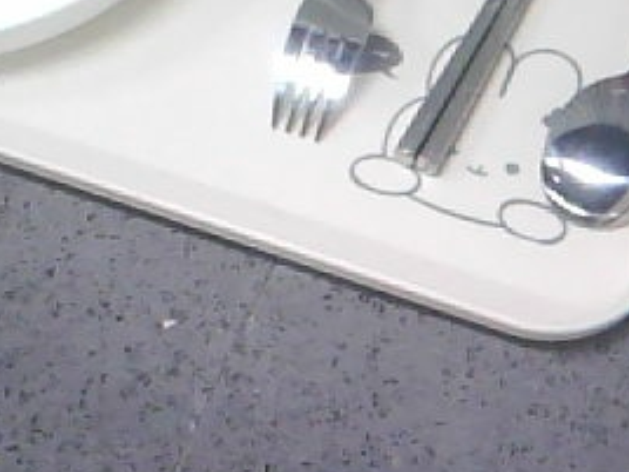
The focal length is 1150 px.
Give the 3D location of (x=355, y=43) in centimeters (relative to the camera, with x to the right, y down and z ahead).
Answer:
(1.3, -6.1, 37.5)

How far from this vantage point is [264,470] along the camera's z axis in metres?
0.303

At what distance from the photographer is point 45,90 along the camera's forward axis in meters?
0.372

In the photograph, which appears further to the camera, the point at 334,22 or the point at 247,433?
the point at 334,22

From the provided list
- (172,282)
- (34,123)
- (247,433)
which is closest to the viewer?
(247,433)

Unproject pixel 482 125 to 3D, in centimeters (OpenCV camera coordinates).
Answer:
(5.2, -3.4, 36.1)

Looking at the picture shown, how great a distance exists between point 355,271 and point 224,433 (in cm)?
5.8

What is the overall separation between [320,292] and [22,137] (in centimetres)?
10.6

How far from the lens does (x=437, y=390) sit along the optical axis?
0.315m

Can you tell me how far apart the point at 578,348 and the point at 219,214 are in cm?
11.2

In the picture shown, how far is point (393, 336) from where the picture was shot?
32.4cm

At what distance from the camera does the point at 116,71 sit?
375 mm

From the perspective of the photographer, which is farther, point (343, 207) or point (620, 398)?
point (343, 207)

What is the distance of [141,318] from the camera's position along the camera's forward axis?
0.329 meters

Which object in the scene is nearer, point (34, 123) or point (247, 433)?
point (247, 433)

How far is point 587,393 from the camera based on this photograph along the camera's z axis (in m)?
0.312

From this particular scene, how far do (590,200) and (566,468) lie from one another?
0.083 metres

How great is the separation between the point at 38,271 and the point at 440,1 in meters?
0.158

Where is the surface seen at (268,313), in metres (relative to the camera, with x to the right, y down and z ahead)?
(-0.013, 0.022, 0.328)

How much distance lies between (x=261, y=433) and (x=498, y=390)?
66 millimetres

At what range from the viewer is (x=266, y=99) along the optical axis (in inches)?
14.48

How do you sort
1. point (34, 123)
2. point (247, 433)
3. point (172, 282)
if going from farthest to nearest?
1. point (34, 123)
2. point (172, 282)
3. point (247, 433)

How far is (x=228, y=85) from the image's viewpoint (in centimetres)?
37.1
